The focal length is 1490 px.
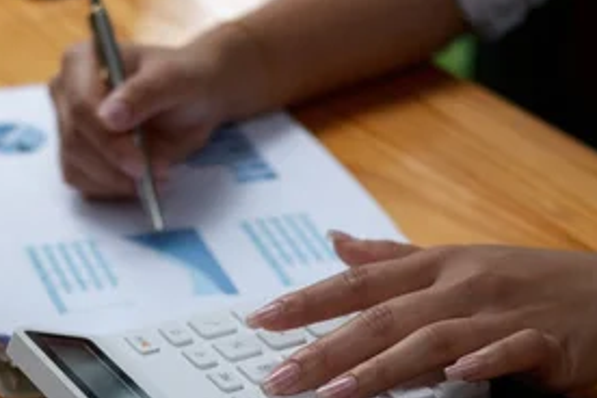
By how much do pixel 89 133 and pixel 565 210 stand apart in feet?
0.96

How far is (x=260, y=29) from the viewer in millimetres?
1035

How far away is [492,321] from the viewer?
717mm

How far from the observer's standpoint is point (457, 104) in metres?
1.06

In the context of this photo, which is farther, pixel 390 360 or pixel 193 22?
pixel 193 22

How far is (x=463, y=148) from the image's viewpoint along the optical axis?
99 centimetres

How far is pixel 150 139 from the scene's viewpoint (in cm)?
96

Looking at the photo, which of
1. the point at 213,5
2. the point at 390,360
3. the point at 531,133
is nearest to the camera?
the point at 390,360

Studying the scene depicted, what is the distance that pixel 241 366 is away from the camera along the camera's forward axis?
0.68 meters

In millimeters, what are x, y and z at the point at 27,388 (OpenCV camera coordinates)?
(-132, 92, 717)

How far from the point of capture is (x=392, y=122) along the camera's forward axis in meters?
1.03

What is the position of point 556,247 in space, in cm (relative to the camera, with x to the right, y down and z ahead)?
(15, 3, 88)

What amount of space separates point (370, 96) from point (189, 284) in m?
0.30

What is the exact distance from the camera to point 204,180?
940mm

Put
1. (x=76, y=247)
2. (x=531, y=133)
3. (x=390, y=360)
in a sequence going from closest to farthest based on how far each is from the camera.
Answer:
(x=390, y=360)
(x=76, y=247)
(x=531, y=133)

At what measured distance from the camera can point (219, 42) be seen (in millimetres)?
1010

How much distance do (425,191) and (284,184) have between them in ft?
0.29

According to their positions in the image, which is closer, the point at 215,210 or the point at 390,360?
the point at 390,360

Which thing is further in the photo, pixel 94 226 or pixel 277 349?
pixel 94 226

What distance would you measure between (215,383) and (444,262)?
0.15 meters

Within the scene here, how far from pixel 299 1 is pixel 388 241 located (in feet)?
1.04

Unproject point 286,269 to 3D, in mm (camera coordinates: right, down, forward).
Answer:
(-7, 39, 834)

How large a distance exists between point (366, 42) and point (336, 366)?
43 centimetres
